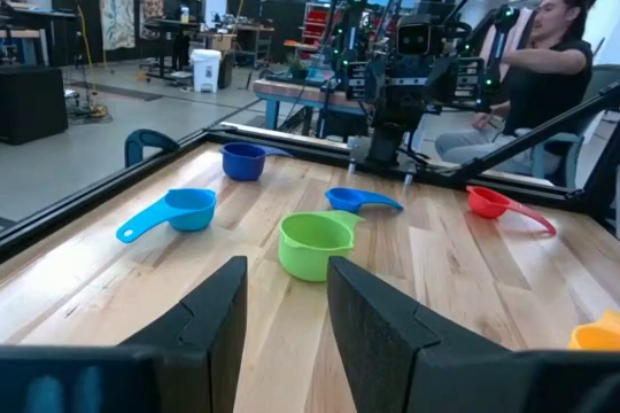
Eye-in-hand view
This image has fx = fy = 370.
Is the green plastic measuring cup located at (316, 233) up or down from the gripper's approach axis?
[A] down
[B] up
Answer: A
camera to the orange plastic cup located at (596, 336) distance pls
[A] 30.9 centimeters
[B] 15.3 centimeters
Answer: A
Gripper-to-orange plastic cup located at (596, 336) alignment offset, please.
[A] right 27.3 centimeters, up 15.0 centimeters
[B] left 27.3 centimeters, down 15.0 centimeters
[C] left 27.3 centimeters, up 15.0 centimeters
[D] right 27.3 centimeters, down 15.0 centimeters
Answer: D
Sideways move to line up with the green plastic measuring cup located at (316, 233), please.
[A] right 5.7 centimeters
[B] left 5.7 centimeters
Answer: A
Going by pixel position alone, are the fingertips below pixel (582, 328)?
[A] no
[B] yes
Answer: A
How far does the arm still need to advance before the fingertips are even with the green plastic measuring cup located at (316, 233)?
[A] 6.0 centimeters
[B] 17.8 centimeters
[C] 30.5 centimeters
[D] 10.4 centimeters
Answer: C
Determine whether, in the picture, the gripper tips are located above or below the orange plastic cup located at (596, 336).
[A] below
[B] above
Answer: B
